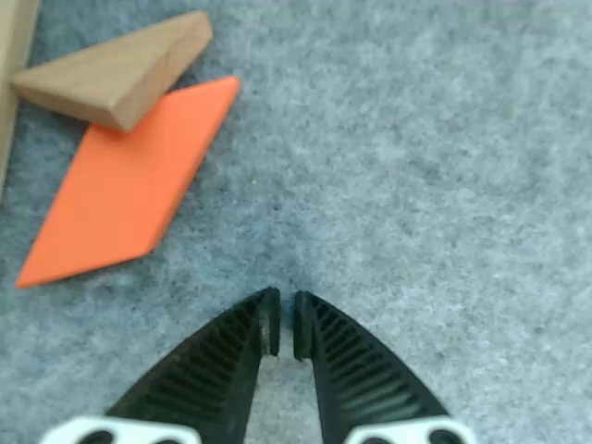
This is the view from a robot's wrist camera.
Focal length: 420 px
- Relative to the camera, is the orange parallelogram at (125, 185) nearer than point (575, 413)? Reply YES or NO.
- YES
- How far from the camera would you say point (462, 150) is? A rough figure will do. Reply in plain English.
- Point (462, 150) has a depth from the camera of 11cm.
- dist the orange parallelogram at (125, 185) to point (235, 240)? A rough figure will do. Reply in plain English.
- The distance separating the orange parallelogram at (125, 185) and point (235, 240) is roughly 3cm.
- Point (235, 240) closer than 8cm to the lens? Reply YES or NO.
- NO
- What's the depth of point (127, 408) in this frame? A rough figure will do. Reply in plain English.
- Looking through the camera, point (127, 408) is about 8cm away.
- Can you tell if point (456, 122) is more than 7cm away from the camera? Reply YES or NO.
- YES
